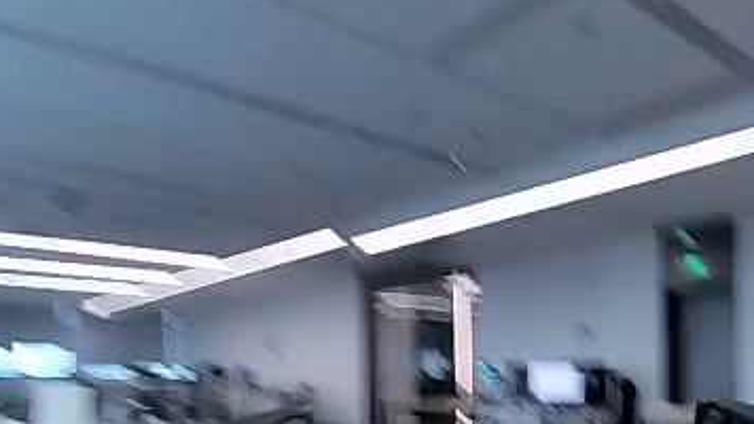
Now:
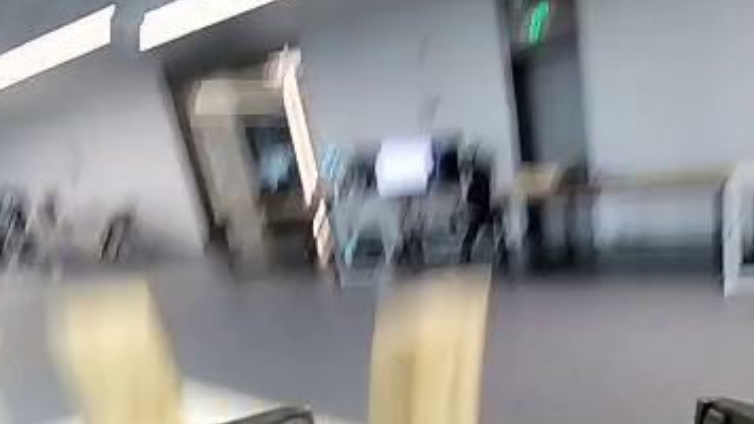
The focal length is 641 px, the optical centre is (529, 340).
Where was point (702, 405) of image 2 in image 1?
on the gripper
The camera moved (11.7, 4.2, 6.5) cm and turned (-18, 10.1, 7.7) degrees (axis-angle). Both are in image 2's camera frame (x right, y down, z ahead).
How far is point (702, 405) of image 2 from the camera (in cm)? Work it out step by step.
Same point in image 1: it moves with the camera, so can't triangulate
Estimated depth ≈ 10.5 cm
